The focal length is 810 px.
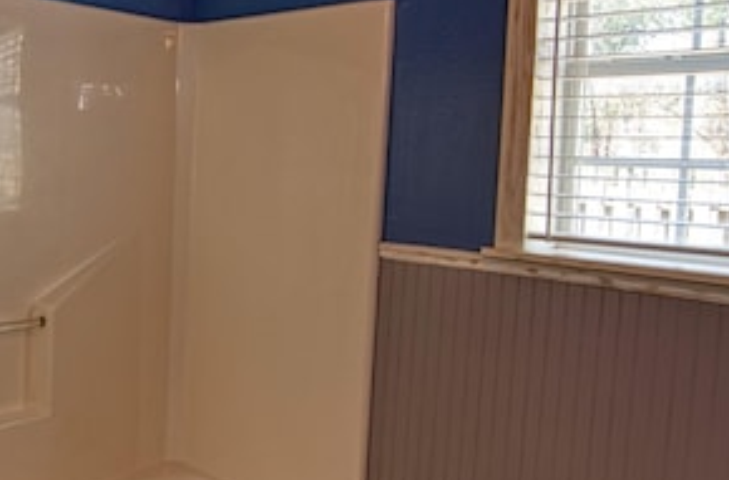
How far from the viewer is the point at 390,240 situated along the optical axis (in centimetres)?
219

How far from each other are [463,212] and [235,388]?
3.09 ft

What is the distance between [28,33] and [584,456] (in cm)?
176

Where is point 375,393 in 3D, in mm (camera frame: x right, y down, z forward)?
(16, 408, 2232)

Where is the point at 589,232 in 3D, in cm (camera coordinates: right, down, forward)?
(48, -2, 195)

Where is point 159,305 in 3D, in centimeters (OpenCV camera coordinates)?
(-68, 22, 259)

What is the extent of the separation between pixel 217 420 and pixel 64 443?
49 centimetres

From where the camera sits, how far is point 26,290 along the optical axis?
222 centimetres

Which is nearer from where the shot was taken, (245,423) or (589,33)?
(589,33)

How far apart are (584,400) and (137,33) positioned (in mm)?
1614

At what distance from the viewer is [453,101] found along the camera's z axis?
207 cm

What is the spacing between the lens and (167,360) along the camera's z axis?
264cm

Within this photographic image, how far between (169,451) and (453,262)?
1232 mm

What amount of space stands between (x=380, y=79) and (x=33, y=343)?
49.3 inches

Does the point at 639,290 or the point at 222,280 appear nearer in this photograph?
the point at 639,290

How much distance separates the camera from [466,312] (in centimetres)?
207

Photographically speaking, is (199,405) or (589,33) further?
(199,405)

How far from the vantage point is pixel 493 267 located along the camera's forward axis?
2018 mm

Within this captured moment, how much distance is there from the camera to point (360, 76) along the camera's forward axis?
219 centimetres

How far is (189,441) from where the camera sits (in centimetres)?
264

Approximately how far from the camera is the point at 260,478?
2459 millimetres
